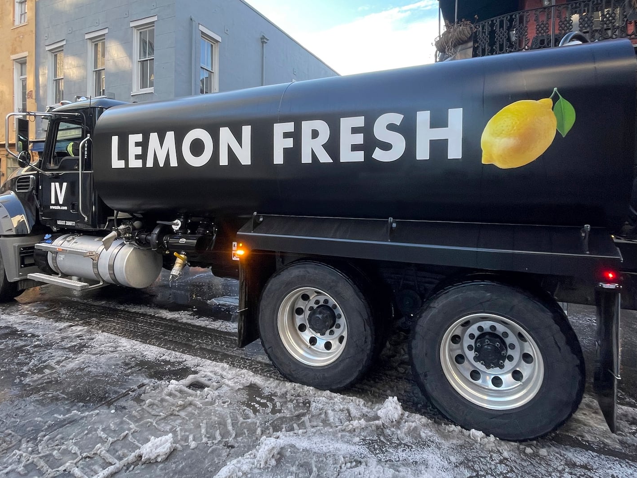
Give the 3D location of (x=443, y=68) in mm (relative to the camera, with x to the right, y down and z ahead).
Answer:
(948, -1291, 3103)

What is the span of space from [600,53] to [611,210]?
3.35ft

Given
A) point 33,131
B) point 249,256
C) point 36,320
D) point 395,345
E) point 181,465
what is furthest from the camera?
point 33,131

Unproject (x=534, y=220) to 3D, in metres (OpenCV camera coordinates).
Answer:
(1.53, -0.13, 2.90)

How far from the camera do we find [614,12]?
26.1 feet

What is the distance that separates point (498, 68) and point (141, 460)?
3591mm

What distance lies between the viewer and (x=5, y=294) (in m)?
6.32

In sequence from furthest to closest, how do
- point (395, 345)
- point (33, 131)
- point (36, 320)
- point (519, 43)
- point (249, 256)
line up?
point (33, 131)
point (519, 43)
point (36, 320)
point (395, 345)
point (249, 256)

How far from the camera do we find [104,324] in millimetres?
5481

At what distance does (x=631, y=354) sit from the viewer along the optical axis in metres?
4.53

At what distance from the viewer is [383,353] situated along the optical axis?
14.6 feet

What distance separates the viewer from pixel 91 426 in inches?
120

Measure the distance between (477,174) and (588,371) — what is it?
2686 mm

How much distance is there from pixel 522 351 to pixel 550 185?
3.83ft

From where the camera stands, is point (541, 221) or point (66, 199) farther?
point (66, 199)

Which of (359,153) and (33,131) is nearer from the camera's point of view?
(359,153)

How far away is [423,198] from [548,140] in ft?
2.95

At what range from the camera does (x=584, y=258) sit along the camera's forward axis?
2.59 meters

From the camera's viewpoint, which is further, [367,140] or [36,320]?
[36,320]

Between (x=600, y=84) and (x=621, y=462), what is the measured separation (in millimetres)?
2444

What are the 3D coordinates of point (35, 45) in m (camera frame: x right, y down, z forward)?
(-11.27, -7.70, 16.33)

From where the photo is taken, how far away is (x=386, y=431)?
9.90ft

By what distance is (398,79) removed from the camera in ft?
10.6
